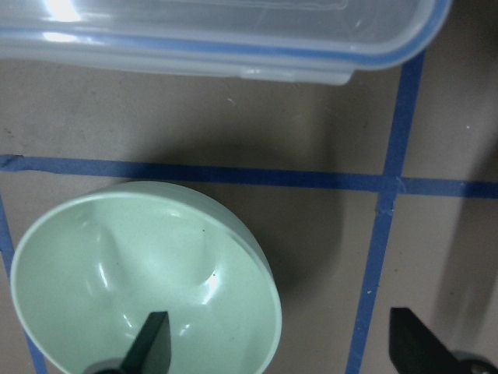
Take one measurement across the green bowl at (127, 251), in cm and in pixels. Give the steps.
Physical size ≈ 12.7 cm
Edges: (12, 277), (271, 277)
Size in the image = 271 - 12 = 259 px
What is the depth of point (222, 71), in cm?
11.6
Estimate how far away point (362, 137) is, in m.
0.191
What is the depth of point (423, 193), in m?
0.200
